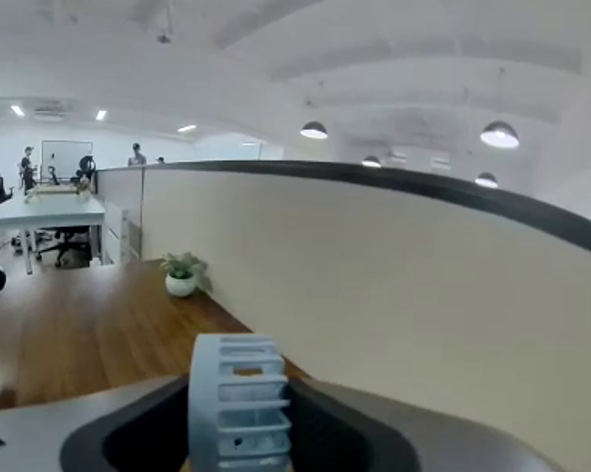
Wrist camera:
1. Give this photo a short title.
Gripper in an office
2. Depth reading at point x=145, y=170 (meters)?
0.72 meters
3. camera to point x=189, y=136 distance pls
I need it in meters.
4.55 meters
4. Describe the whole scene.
A wide-angle view from a gripper looks across a wooden surface beside a beige partition in a bright, white-ceilinged room. A small potted plant stands near the partition, and dome-shaped lamps hang overhead. In the background there are a white table, an office chair, a whiteboard and a few people.
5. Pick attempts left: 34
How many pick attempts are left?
There are 34 pick attempts left.
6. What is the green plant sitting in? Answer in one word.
Pot
